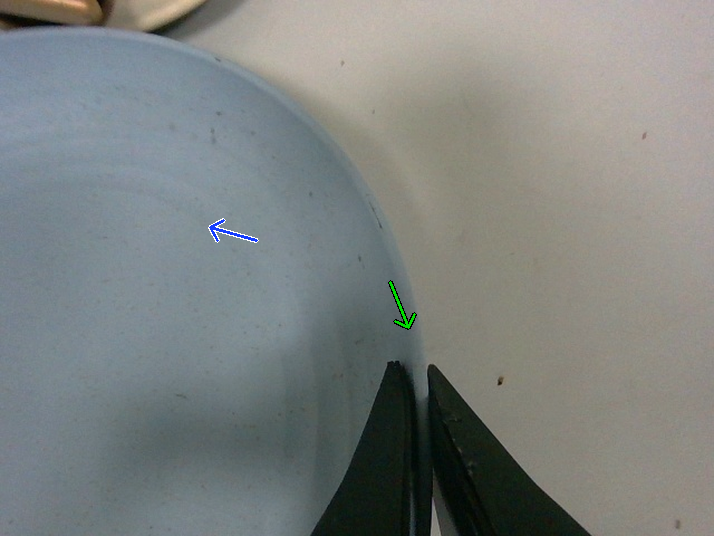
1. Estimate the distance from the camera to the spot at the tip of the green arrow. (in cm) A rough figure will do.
11 centimetres.
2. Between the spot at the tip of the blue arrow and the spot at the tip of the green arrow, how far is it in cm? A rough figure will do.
7 centimetres.
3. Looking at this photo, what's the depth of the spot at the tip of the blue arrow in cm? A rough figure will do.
13 centimetres.
